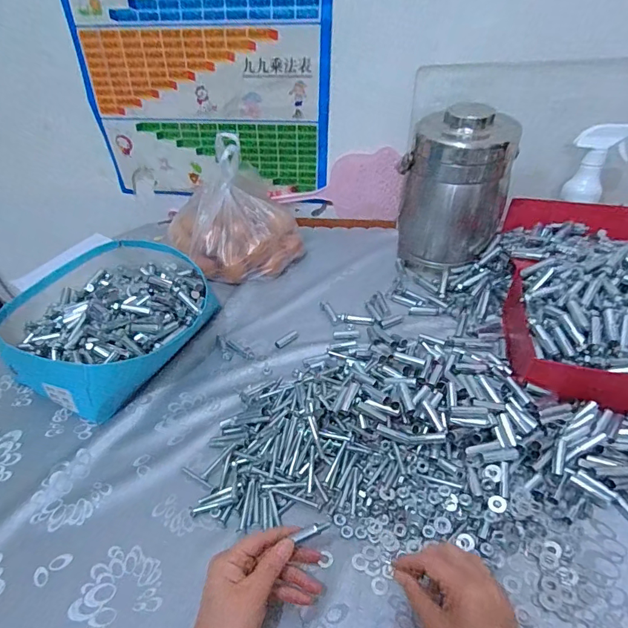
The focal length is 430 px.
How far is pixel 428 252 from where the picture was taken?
0.774m

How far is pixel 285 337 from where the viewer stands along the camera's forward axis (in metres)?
0.663

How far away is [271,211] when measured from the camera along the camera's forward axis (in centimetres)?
79.6

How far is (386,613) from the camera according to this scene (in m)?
0.372

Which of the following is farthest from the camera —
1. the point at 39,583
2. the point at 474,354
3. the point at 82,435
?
the point at 474,354

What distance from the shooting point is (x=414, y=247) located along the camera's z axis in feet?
2.573

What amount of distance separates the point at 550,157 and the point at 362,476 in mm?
700

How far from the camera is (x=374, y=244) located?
2.816 ft

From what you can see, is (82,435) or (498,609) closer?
(498,609)

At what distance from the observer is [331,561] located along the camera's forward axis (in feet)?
1.333

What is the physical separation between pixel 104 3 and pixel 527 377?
888mm

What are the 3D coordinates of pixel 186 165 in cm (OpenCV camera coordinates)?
(-26.8, -29.8, 92.3)

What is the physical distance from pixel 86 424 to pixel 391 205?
0.686 meters

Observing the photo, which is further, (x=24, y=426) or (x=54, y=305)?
(x=54, y=305)

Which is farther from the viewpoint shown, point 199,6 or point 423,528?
point 199,6

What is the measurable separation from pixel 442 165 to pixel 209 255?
39.7cm

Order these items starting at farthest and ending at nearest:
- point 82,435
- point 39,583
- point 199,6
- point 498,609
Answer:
point 199,6 > point 82,435 > point 39,583 > point 498,609

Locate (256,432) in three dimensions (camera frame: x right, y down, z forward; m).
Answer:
(-0.071, 0.148, 0.506)

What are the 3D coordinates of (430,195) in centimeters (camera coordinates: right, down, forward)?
(18.0, -17.8, 72.9)

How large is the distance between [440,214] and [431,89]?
0.226m

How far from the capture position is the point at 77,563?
40.3cm

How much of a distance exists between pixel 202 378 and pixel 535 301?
1.497ft

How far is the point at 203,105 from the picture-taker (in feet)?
2.766
